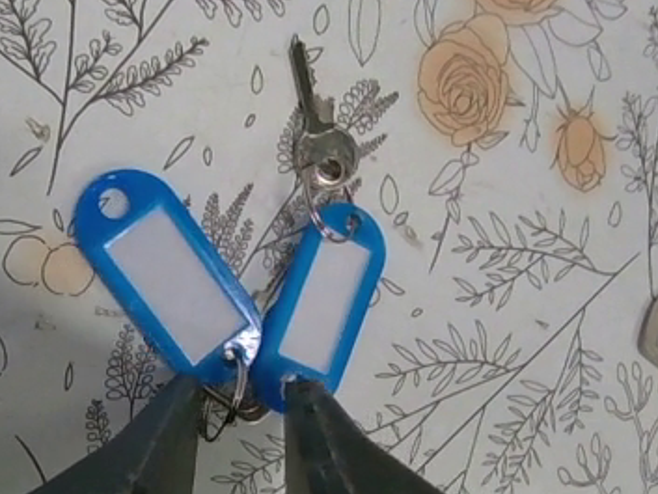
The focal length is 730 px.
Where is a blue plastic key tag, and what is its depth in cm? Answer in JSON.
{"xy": [140, 237], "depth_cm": 14.6}
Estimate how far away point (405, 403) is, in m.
0.17
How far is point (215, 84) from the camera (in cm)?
15.3
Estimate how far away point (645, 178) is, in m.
0.20
